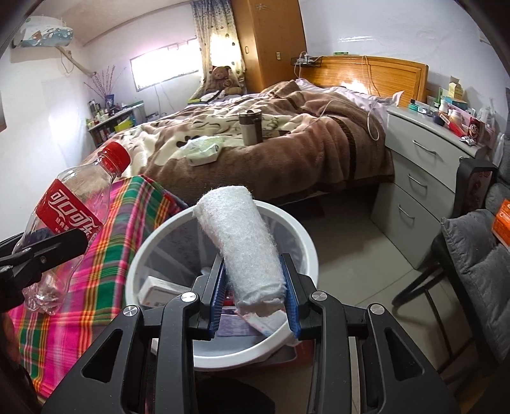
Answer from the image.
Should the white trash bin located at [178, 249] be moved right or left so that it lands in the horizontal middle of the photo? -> right
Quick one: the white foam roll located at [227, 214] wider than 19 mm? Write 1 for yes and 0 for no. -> 1
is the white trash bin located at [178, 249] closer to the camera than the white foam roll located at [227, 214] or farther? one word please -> farther
